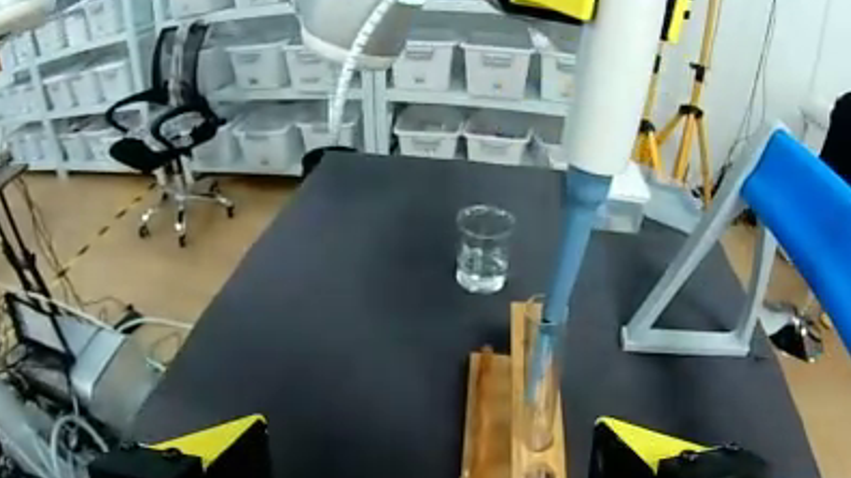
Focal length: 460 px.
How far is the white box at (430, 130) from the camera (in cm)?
214.4
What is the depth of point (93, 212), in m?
2.145
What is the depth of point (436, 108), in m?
2.202
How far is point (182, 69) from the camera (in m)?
1.669
